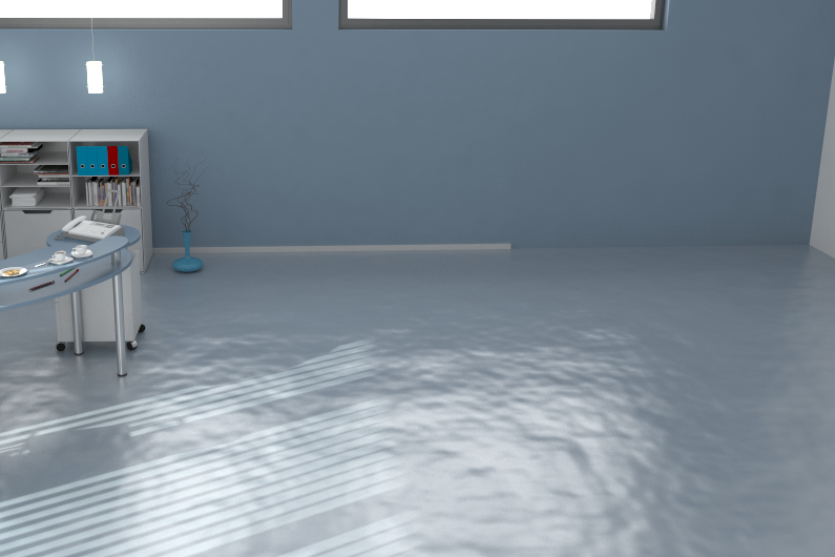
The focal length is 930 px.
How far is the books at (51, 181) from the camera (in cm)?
779.0
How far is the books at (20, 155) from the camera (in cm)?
771.3
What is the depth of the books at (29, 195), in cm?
786.1
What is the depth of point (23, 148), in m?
7.700
